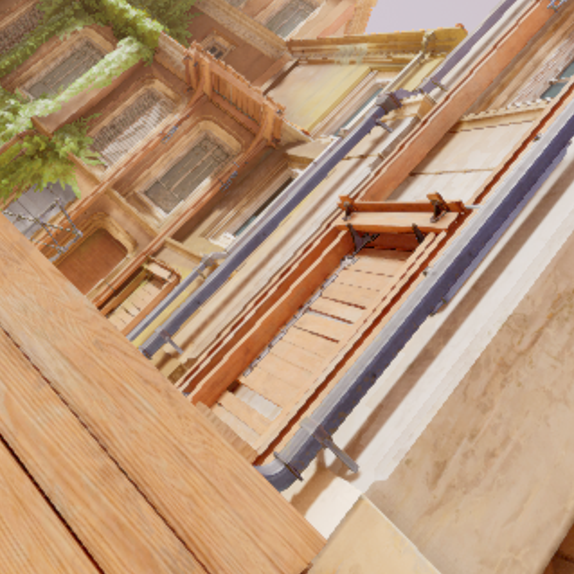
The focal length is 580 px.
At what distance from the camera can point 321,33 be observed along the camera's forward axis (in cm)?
1946

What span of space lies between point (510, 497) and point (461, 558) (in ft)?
1.45

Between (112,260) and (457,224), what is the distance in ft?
36.9

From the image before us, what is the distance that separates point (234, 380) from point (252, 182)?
9.83 meters

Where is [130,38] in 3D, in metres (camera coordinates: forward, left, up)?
(15.58, 4.57, 7.31)

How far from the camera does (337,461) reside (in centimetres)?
376

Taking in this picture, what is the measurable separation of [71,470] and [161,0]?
21.1 m

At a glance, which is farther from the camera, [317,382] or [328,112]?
[328,112]

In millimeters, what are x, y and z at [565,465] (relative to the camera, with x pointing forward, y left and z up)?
(3873, -1544, -971)

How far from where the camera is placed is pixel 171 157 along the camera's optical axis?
15.4 m

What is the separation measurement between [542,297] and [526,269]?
0.64 ft

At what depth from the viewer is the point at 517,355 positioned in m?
3.88

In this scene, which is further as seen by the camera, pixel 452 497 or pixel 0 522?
pixel 452 497

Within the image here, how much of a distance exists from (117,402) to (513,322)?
2.97 m

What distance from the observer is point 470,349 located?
384 centimetres

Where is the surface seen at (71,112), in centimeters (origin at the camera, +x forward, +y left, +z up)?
(1480, 601, 485)

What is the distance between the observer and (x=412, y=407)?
3.74m

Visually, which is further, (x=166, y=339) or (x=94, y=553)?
(x=166, y=339)

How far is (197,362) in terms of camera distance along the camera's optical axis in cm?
566

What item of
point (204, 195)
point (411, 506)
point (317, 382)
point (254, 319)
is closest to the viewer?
point (411, 506)

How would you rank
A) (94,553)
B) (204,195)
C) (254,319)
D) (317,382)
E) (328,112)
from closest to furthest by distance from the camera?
(94,553), (317,382), (254,319), (204,195), (328,112)

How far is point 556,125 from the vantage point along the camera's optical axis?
4459 mm

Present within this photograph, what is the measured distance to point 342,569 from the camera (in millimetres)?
3356
